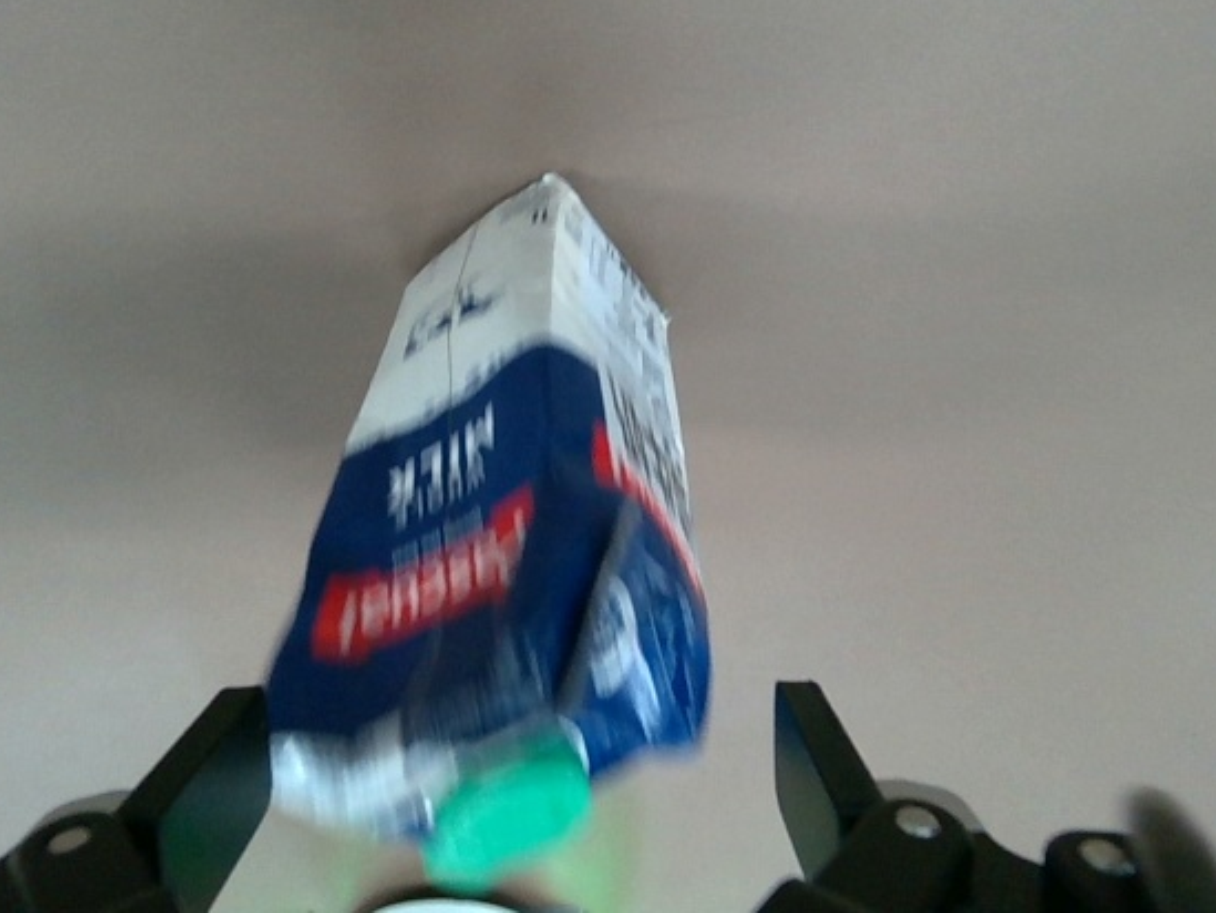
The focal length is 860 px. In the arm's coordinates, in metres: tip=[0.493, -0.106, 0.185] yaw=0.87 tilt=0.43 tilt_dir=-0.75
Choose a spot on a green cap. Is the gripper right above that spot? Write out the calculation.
Green cap: pixel (526, 803)
Going straight down, the gripper lands at: (522, 696)
Offset right in the picture ≈ 0.001 m
Offset up in the picture ≈ -0.009 m
Picture right, in the arm's axes = (cos(yaw), sin(yaw)) = (cos(0.87), sin(0.87)) = (0.645, 0.764)
Picture up, in the arm's axes = (-sin(yaw), cos(yaw)) = (-0.764, 0.645)
Move = offset right · picture right + offset up · picture up = 0.001 · (0.645, 0.764) + (-0.009) · (-0.764, 0.645) = (0.008, -0.005) m
Target = tip + move = (0.493, -0.106) + (0.008, -0.005) = (0.501, -0.111) m
Distance to move = √(0.008² + (-0.005)²) = 0.009 m
Lined up (within 0.02 m)? 0.009 < 0.02, so yes
